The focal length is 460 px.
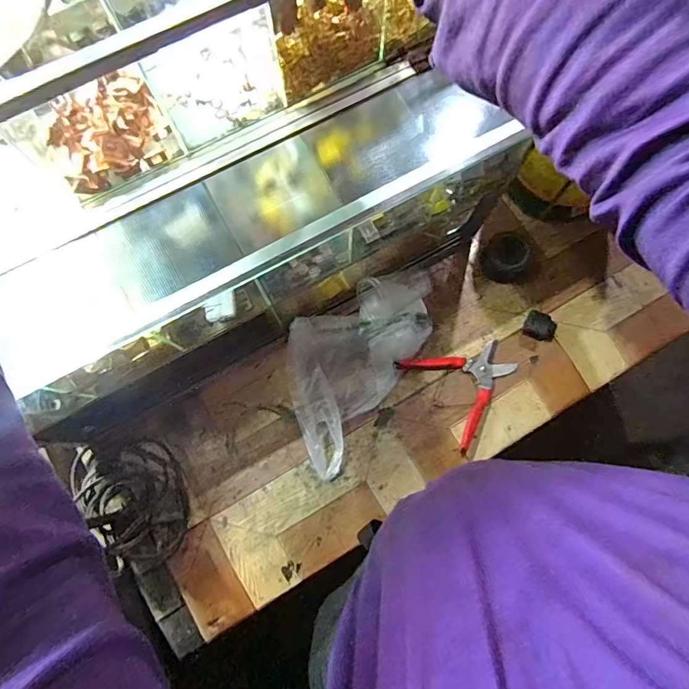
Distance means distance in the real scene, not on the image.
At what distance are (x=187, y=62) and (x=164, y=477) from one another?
1.551ft

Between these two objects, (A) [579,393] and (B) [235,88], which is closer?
(B) [235,88]

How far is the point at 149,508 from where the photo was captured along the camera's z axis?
58.4 centimetres

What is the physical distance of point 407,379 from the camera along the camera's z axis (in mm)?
628

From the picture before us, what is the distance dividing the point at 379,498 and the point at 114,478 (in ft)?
1.122

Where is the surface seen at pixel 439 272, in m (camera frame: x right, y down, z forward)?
(0.135, -0.103, 0.655)

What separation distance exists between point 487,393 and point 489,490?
23.4 centimetres

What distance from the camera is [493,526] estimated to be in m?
0.336

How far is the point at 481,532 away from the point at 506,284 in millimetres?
413

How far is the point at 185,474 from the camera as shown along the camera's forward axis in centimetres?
59.8

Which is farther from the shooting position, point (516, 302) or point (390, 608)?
point (516, 302)

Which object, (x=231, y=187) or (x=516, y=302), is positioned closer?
(x=231, y=187)

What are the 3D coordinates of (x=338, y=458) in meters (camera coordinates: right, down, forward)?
(-0.008, 0.147, 0.595)

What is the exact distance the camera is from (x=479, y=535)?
33.3cm

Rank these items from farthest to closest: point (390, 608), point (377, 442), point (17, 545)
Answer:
point (377, 442)
point (390, 608)
point (17, 545)

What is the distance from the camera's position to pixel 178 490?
0.592m

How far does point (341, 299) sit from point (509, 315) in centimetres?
23.7

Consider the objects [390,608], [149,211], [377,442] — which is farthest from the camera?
[377,442]

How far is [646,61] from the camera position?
0.178m

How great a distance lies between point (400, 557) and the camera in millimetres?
364

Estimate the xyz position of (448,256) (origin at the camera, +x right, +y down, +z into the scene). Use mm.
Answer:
(148, -125, 656)

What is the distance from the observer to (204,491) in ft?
1.949

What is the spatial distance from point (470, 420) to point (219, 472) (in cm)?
33.4
